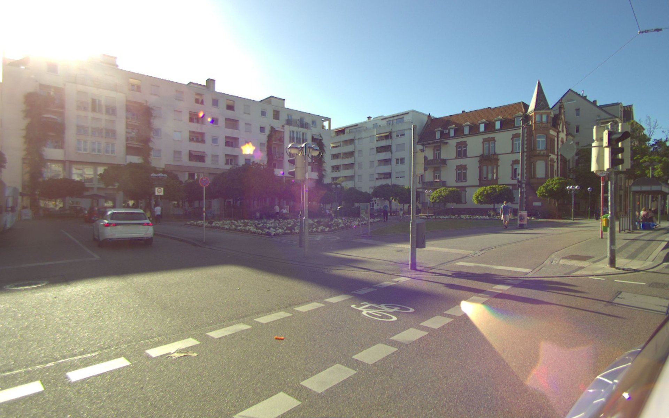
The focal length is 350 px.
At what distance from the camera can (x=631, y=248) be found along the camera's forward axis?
37.5 feet

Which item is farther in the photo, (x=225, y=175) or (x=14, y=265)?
(x=225, y=175)

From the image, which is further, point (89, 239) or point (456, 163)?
point (456, 163)

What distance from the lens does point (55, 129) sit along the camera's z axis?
40.3 meters

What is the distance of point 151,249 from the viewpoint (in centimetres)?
1247

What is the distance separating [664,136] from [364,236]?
2203 inches

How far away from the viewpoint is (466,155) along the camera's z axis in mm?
60807

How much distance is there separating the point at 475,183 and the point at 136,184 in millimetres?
50814

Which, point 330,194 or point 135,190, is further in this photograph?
point 330,194

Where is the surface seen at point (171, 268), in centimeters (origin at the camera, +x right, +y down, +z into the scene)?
(-390, 151, 852)

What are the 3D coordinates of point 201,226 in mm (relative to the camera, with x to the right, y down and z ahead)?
(-8328, 1345, 22432)

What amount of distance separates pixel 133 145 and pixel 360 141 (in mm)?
47453

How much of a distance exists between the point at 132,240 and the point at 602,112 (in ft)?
238

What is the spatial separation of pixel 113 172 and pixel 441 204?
164 feet

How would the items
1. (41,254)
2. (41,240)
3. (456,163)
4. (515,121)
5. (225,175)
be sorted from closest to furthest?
(41,254) → (41,240) → (225,175) → (515,121) → (456,163)

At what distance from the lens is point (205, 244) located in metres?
14.5

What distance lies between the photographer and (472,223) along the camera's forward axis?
2631 cm

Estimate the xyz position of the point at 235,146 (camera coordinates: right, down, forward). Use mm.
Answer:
(-15303, -9129, 55743)

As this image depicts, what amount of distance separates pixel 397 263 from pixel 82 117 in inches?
1849

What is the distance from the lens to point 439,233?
1859 centimetres

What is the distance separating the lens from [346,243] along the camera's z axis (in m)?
13.9

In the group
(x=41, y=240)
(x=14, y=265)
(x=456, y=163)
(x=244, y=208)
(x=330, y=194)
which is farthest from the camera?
(x=456, y=163)

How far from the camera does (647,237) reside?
13.7 m
